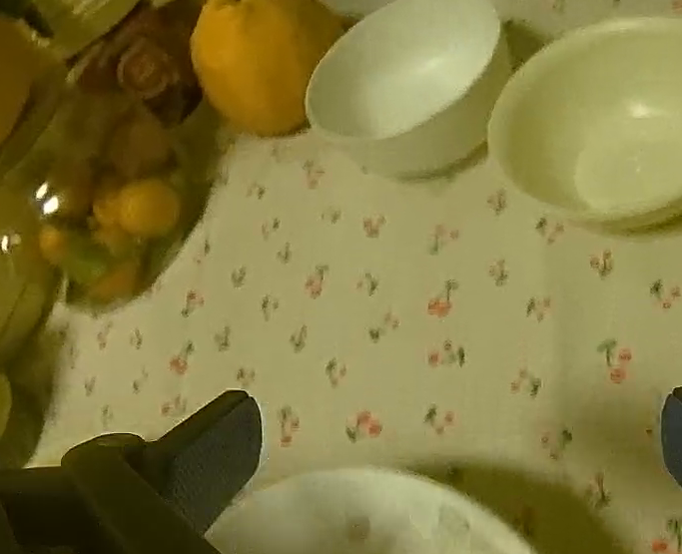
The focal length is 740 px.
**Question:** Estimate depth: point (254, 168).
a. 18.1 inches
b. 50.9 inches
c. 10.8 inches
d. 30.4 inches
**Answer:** a.

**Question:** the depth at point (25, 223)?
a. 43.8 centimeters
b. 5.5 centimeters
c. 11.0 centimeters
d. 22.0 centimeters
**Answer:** a.

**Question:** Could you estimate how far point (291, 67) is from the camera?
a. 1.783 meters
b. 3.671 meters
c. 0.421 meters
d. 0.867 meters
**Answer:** c.

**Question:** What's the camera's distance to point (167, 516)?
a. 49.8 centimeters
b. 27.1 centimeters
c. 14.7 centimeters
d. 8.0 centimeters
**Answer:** d.

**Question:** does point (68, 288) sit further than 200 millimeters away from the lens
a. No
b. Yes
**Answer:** b.

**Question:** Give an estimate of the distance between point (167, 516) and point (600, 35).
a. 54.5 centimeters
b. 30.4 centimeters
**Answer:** b.

